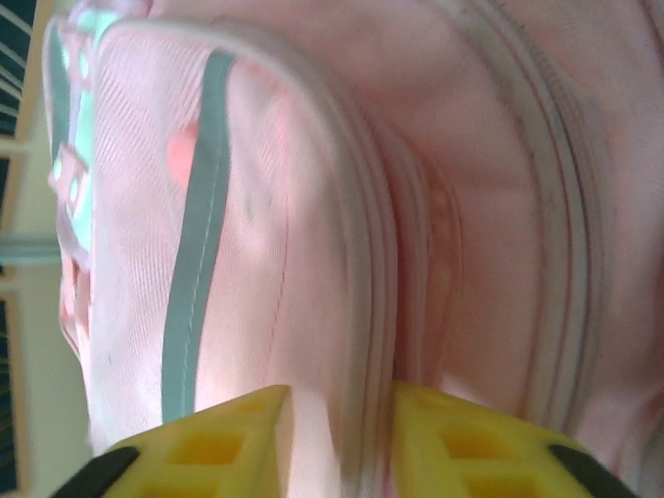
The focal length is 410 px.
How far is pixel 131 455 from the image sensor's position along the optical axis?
0.062 m

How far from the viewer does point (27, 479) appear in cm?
60.5

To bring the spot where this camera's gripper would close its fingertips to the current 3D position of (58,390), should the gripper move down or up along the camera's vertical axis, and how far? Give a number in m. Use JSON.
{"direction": "down", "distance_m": 0.195}

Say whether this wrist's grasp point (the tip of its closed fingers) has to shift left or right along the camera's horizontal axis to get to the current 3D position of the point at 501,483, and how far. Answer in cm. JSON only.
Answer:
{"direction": "right", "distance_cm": 2.2}

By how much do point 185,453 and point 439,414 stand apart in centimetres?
4.4

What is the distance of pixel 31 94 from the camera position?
49.2 centimetres

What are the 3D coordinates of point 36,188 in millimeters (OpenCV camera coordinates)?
(-462, -102, 636)

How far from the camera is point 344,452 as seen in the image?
0.276ft

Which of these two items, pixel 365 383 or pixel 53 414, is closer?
pixel 365 383

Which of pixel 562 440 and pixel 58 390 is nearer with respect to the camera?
pixel 562 440

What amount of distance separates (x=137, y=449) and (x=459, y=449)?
2.08 inches

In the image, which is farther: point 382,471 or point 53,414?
point 53,414

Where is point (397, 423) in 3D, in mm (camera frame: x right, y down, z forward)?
(13, 32, 77)

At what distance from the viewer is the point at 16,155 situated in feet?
1.858

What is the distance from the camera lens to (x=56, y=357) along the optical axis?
2.294 ft

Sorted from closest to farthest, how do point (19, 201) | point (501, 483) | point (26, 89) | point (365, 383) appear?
point (501, 483) → point (365, 383) → point (26, 89) → point (19, 201)

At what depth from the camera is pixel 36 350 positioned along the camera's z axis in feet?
2.266

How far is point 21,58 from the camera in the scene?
1.474ft

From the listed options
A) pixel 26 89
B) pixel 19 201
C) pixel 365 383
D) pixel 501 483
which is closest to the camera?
pixel 501 483

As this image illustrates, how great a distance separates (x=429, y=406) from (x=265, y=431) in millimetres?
30

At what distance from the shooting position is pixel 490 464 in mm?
59

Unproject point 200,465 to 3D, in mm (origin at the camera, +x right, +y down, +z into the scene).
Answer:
(-19, 31, 60)

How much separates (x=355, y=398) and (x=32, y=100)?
1.963 feet

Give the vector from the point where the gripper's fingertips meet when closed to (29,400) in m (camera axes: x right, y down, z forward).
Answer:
(-0.487, 0.203, 0.558)

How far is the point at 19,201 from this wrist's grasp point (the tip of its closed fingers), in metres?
0.760
